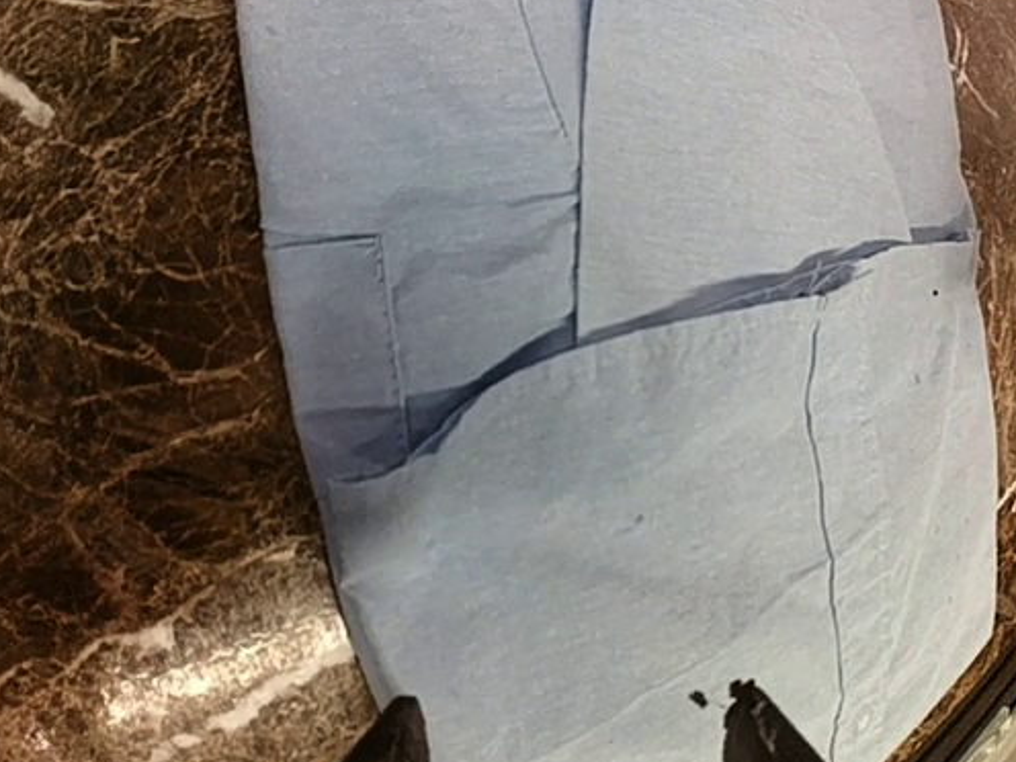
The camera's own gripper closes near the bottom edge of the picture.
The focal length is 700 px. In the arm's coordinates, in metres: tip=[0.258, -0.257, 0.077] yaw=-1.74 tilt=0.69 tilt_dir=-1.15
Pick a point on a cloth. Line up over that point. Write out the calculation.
Cloth: pixel (617, 212)
Where the gripper would land: (423, 599)
Error right in the image ≈ 0.050 m
Error up in the image ≈ 0.083 m
Image right, in the arm's axes = (cos(yaw), sin(yaw)) = (cos(-1.74), sin(-1.74)) = (-0.168, -0.986)
Image up, in the arm's axes = (-sin(yaw), cos(yaw)) = (0.986, -0.168)
Move = error right × image right + error up × image up = 0.050 × (-0.168, -0.986) + 0.083 × (0.986, -0.168) = (0.073, -0.063) m
Target = tip + move = (0.258, -0.257) + (0.073, -0.063) = (0.331, -0.320) m
Length of the move = √(0.073² + (-0.063)²) = 0.096 m
Lined up before the move (within 0.02 m)? 0.096 ≥ 0.02, so no
